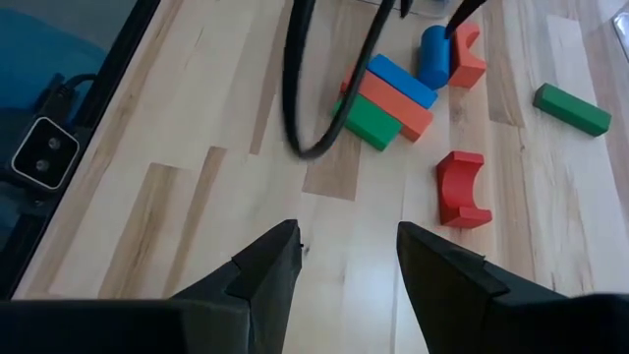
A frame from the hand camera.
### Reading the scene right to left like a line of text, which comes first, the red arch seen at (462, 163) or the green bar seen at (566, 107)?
The green bar.

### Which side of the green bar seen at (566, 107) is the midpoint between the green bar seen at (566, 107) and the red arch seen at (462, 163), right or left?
Left.

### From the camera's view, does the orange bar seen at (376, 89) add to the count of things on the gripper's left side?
No.

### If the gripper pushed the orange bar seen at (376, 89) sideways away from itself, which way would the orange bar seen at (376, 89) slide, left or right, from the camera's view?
Right.

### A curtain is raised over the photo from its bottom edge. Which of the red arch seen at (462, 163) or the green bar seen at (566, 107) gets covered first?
The red arch.

